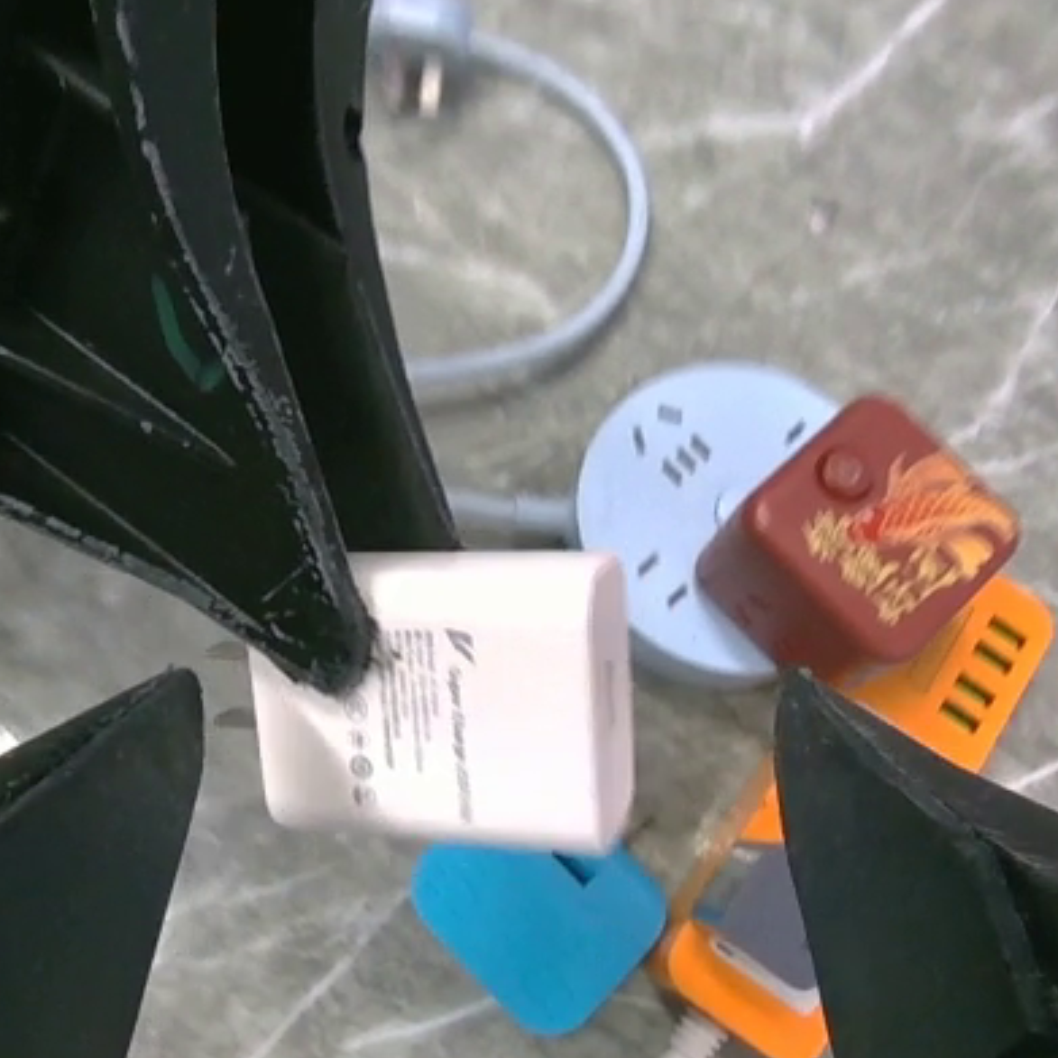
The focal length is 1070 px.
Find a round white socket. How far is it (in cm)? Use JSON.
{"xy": [704, 431], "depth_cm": 33.4}
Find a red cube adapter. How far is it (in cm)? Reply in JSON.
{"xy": [872, 534], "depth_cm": 26.4}
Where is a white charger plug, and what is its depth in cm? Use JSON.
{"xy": [483, 734], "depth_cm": 16.2}
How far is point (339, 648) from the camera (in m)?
0.161
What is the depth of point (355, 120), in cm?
17.1
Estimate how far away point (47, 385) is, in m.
0.154
